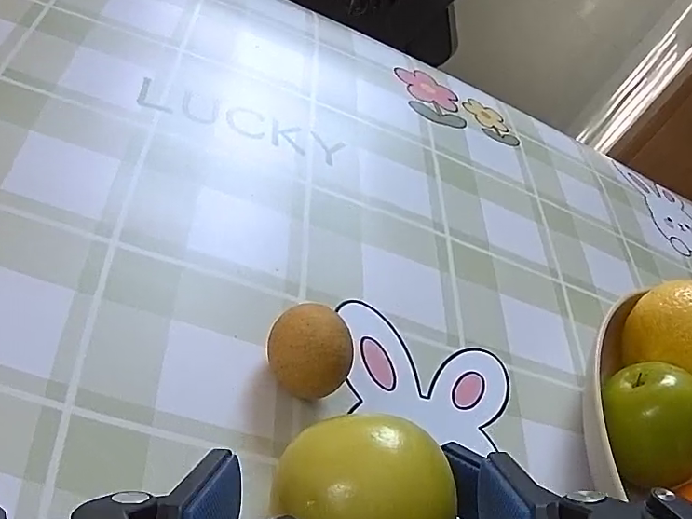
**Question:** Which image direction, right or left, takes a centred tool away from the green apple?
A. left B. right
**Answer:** A. left

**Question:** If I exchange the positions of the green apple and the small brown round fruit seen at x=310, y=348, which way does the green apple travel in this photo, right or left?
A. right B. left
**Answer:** B. left

